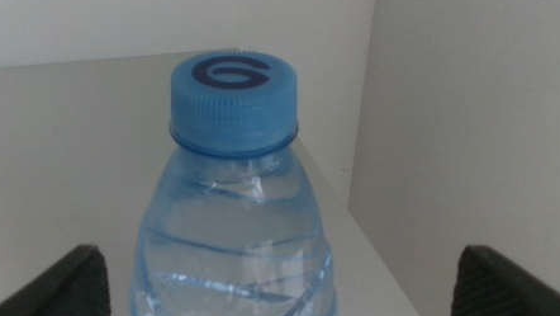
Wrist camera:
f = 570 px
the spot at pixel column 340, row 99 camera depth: 66.5 centimetres
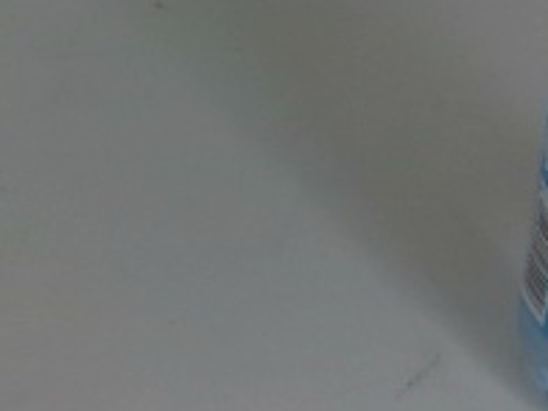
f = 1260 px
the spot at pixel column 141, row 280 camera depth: 33.0 centimetres
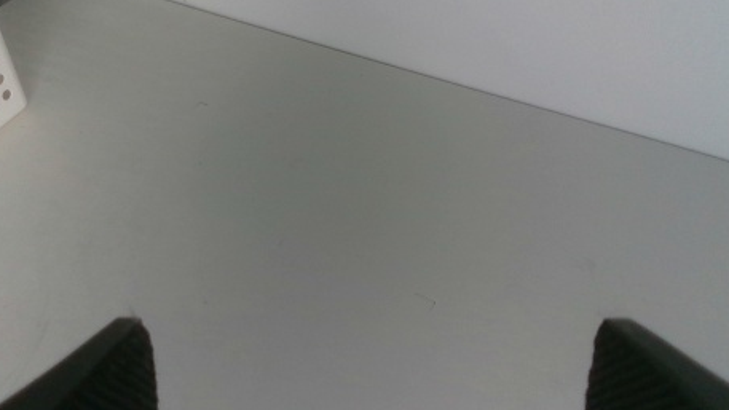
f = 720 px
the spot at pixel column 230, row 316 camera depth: 46.0 centimetres
